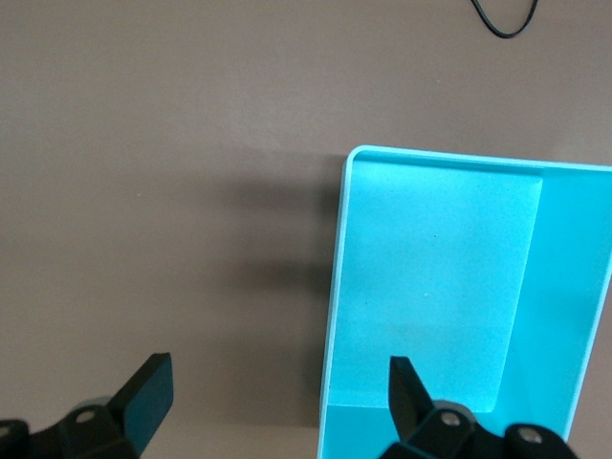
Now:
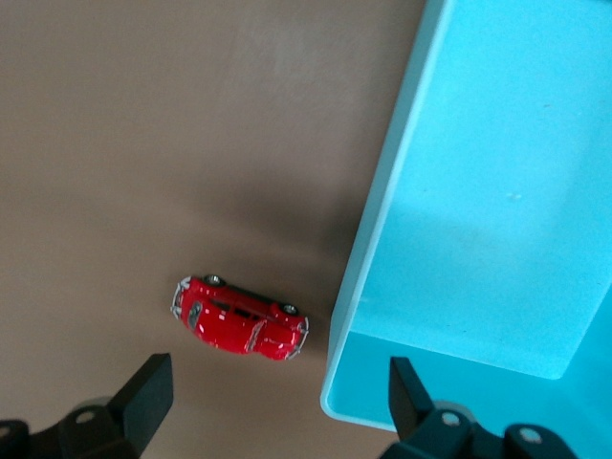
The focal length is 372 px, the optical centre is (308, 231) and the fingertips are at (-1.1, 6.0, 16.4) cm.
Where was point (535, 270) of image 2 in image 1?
[455, 341]
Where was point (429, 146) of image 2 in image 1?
[357, 276]
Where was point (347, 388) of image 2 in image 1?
[336, 450]
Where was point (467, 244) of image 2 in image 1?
[401, 333]
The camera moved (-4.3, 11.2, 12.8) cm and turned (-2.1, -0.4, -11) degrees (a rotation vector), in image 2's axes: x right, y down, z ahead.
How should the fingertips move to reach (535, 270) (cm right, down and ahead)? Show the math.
Match in image 1: (455, 341)
Lens distortion: small
Without the rotation = (455, 341) rotated by (2.1, 0.4, 11) degrees = (434, 353)
Disparity in x = 434 − 535 = -101 px
Pixels from centre = 434 − 308 = 126 px
Depth = (focal length × move right − pixels from centre × move ahead) / disparity = (372 × (-4.3) − 126 × 12.8) / (-101) = (-1599.6 − 1612.8) / (-101) = -3212.4 / (-101) = 31.8 cm
Right of the camera ≈ 19.7 cm
Down from the camera ≈ 3.4 cm
Offset = (right, down, depth) − fingertips = (19.7, 3.4, 31.8) − (-1.1, 6.0, 16.4) = (20.8, -2.6, 15.4) cm
If I closed now, would that point be between the fingertips? no
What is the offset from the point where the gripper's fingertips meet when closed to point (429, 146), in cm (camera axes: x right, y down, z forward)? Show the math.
Match in image 1: (357, 276)
Lens distortion: small
Without the rotation = (357, 276) rotated by (2.1, 0.4, 11) degrees = (351, 271)
Disparity in y = 271 − 146 = 125 px
Pixels from centre = 271 − 231 = 40 px
Depth = (focal length × move down − pixels from centre × move ahead) / disparity = (372 × 11.2 − 40 × 12.8) / 125 = (4166.4 − 512) / 125 = 3654.4 / 125 = 29.2 cm
Right of the camera = (x − centre x) × depth / focal length = (429 − 308) × 29.2 / 372 = 9.5 cm
Down from the camera = (y − centre y) × depth / focal length = (146 − 231) × 29.2 / 372 = -6.7 cm
Offset = (right, down, depth) − fingertips = (9.5, -6.7, 29.2) − (-1.1, 6.0, 16.4) = (10.6, -12.7, 12.8) cm
If I closed now, would that point be between the fingertips? no
